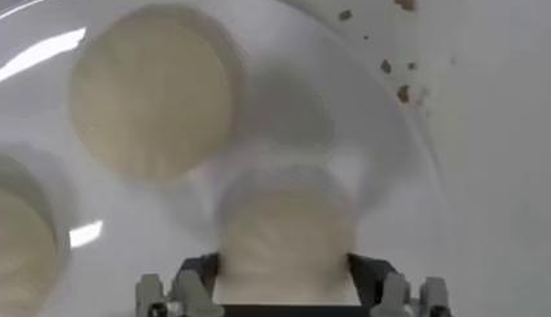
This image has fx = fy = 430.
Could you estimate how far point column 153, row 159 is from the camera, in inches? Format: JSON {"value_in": 8.6}
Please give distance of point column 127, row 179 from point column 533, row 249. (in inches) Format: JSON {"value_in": 10.5}
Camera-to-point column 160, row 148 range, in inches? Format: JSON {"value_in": 8.5}
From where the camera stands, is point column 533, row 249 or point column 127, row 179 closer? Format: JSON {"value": "point column 127, row 179"}
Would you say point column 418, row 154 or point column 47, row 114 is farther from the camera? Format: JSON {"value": "point column 418, row 154"}
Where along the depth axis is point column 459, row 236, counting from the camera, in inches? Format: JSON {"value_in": 11.1}
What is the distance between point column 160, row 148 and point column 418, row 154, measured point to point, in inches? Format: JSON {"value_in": 5.8}
